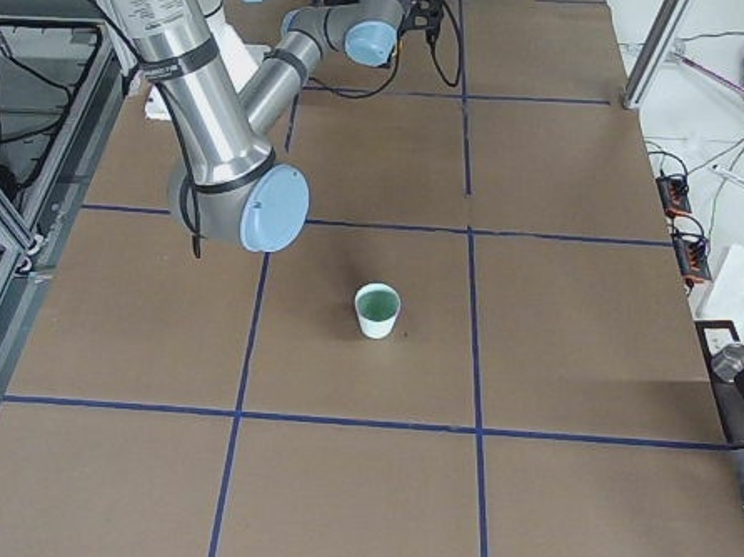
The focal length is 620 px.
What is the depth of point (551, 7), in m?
1.667
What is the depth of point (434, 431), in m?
1.007
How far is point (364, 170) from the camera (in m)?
1.330
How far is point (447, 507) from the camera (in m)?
0.940
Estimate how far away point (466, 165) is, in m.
1.342
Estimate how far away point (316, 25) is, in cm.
104.7
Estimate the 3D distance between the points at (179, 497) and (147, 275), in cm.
42.0
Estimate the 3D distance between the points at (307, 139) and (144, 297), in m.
0.499
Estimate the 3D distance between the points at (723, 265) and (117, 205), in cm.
127.2
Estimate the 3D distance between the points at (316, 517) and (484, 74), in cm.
108.0
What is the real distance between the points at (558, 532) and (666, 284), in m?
0.516
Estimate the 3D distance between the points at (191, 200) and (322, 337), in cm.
38.8
